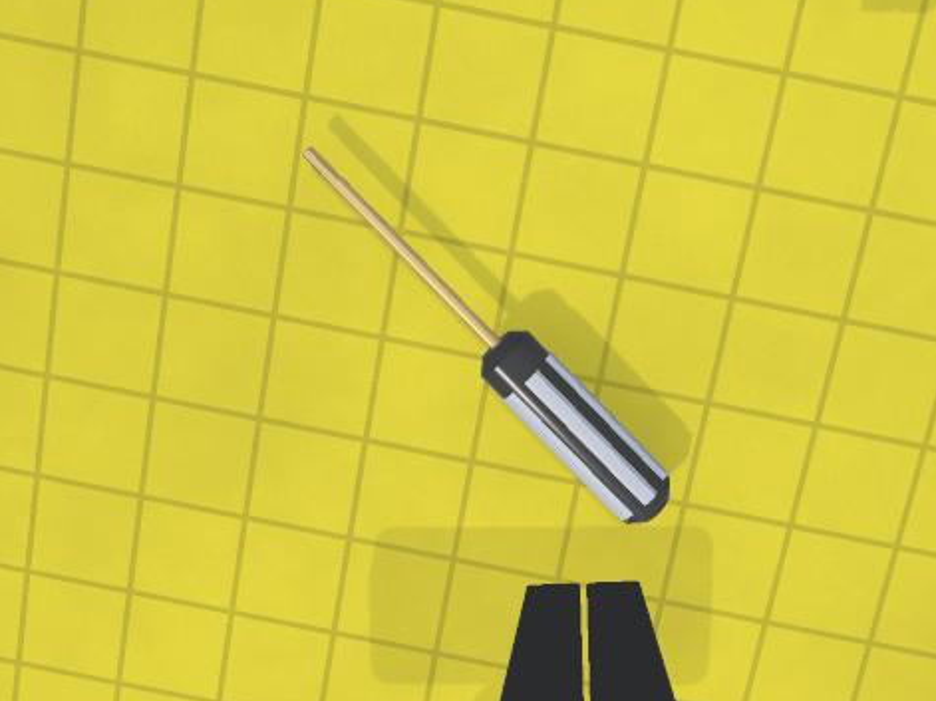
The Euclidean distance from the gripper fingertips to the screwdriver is ninety-seven millimetres.
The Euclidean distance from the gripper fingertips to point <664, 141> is one hundred twenty-six millimetres.
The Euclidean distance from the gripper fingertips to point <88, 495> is one hundred seventy-seven millimetres.
